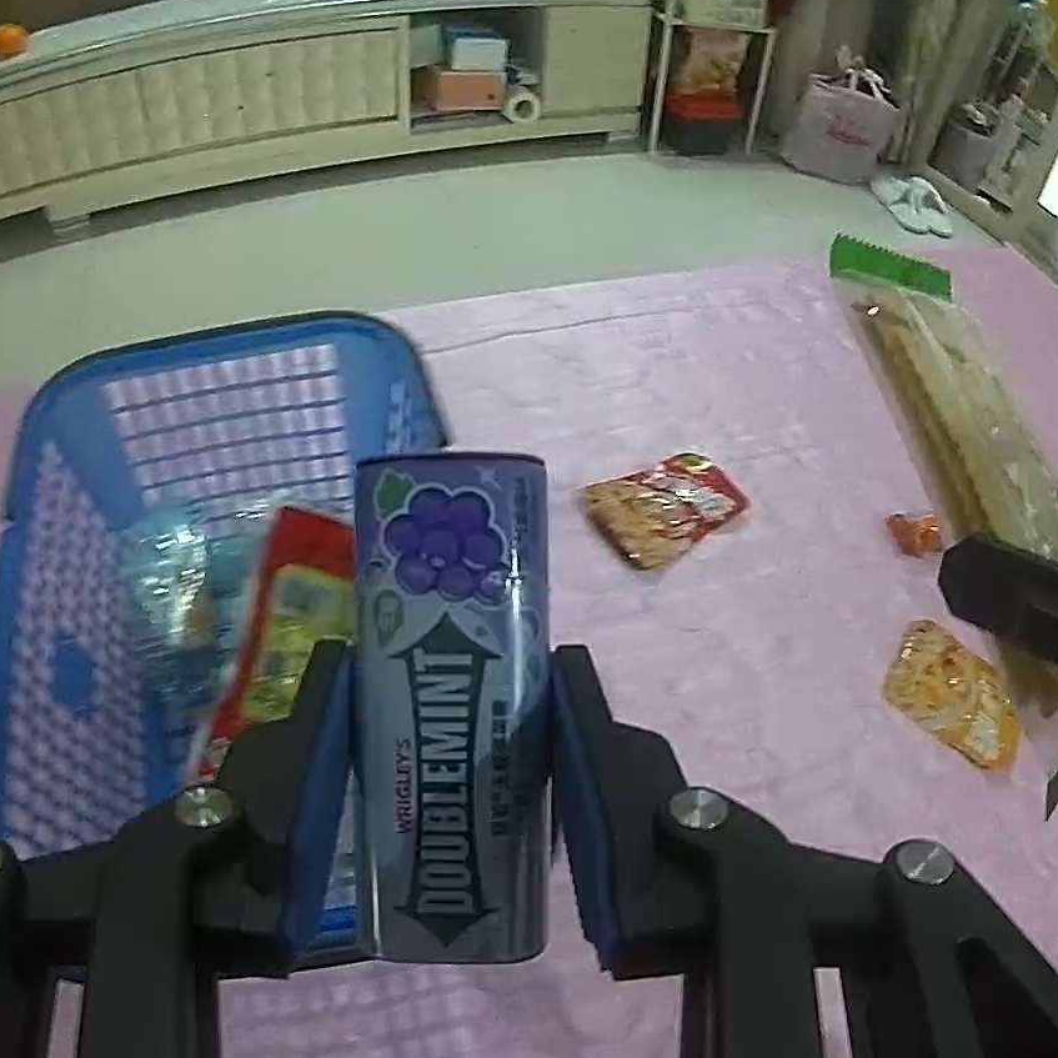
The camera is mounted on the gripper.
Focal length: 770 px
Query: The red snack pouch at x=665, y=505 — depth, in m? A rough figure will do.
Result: 0.41 m.
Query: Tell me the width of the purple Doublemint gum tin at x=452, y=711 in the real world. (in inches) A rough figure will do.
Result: The purple Doublemint gum tin at x=452, y=711: about 1 in.
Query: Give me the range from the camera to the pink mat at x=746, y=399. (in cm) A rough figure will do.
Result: Estimated at 48 cm.
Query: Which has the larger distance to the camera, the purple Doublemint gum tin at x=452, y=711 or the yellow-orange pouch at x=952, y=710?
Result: The yellow-orange pouch.
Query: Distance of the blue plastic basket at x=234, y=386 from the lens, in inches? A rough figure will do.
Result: Close to 13 in.
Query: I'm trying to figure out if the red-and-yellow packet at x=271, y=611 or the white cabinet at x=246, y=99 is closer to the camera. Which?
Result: The red-and-yellow packet is closer to the camera.
